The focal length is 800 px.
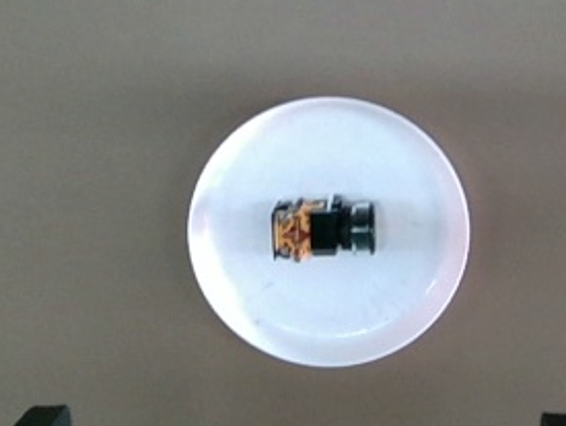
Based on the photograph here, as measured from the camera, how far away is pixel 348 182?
527 mm

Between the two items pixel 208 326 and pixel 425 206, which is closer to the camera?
pixel 425 206

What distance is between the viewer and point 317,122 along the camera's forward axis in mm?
515

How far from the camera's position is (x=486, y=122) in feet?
1.68

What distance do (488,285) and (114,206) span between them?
0.26 meters

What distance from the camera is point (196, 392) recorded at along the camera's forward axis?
582 millimetres

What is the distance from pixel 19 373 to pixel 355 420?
0.24 metres

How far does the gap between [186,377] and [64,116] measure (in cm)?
19.9

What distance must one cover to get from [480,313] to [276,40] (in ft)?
0.76

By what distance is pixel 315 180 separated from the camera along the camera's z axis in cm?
52.8

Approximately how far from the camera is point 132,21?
0.52 metres

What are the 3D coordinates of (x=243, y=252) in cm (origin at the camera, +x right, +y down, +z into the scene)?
(-2.5, 2.5, 54.5)

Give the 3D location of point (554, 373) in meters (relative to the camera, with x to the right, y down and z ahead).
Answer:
(0.192, 0.113, 0.555)

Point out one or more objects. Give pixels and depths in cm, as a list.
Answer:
- plate (402, 161): 51.9 cm

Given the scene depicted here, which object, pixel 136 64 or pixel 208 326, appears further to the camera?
pixel 208 326

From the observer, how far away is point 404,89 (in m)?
0.51

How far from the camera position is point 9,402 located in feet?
1.96
